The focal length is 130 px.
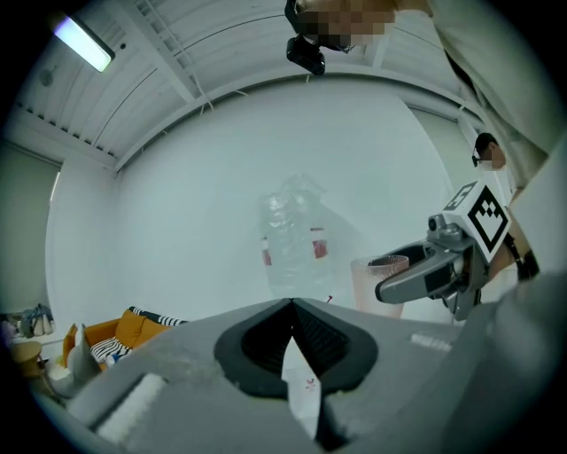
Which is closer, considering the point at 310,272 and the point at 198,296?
the point at 310,272

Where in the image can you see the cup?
[370,282]

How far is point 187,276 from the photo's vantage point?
90.3 cm

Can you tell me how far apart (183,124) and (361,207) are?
2007 millimetres

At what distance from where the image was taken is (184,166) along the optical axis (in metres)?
1.009

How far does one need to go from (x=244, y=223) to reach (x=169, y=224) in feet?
2.523

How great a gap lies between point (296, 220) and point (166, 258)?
124.5 cm

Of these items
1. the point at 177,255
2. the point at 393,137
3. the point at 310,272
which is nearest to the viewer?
the point at 310,272

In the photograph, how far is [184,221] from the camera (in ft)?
3.108

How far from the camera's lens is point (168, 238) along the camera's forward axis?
96.3 cm

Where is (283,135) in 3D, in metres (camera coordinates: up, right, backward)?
(0.694, -0.015, -0.869)

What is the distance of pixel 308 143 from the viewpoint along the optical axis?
0.832 metres

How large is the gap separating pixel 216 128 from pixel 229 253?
1.146m

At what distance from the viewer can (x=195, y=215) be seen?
36.72 inches

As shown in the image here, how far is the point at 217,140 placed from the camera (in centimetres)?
97.1

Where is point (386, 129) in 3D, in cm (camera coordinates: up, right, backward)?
(77.3, 78.3, -75.1)

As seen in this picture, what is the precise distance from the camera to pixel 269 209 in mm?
459

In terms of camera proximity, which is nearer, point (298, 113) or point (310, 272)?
point (310, 272)
